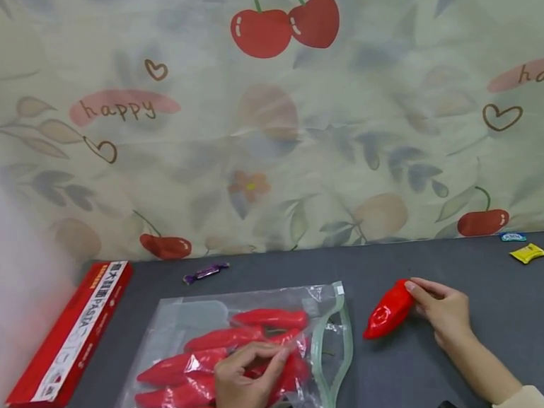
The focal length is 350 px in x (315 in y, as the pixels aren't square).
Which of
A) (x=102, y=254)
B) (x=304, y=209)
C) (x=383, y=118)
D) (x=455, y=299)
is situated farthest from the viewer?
(x=102, y=254)

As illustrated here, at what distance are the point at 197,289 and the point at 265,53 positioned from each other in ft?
1.506

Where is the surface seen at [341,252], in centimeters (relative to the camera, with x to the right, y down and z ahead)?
(14.3, 11.0, 71.0)

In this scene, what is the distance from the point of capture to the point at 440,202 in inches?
24.95

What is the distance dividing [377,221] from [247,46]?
41.3 centimetres

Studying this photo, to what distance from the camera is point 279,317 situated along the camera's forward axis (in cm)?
55.3

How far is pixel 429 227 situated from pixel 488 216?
115 mm

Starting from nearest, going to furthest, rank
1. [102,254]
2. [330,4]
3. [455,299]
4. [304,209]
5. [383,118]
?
1. [330,4]
2. [455,299]
3. [383,118]
4. [304,209]
5. [102,254]

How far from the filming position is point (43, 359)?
1.796 ft

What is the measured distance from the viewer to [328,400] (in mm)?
384

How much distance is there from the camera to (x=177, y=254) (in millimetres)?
740

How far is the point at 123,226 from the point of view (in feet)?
2.317

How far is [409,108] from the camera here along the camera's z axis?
521 mm

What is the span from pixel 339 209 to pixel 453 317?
27.8 cm

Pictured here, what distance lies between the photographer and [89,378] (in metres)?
0.541

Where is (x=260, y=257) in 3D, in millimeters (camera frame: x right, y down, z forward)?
(-22, 122, 723)

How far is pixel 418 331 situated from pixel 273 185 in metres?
0.353

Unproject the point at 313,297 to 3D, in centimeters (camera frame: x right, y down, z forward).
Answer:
(6.8, 16.9, 57.0)

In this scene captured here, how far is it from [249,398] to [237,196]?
0.348m

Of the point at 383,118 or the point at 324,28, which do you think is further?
the point at 383,118

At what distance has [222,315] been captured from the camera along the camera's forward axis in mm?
598

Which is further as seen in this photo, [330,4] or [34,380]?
[34,380]

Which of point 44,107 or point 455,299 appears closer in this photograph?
point 455,299
